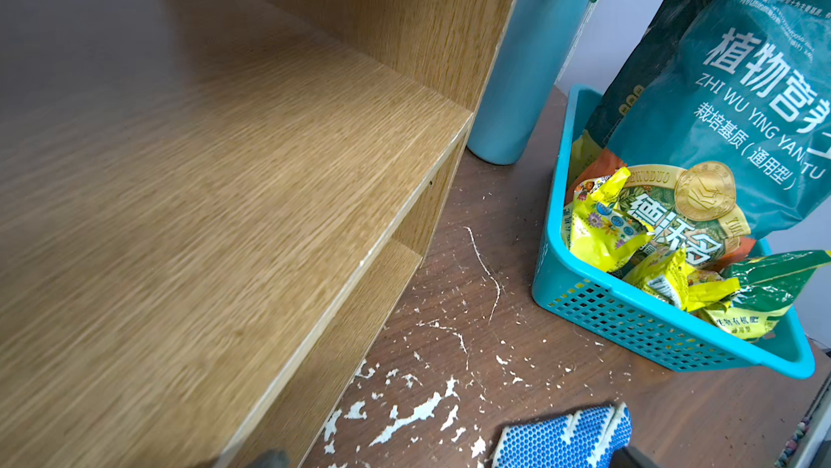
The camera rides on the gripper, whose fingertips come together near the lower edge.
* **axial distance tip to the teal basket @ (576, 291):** 21.7 centimeters
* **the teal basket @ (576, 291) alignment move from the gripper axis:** right 12.8 centimeters, then down 7.0 centimeters
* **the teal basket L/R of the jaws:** right
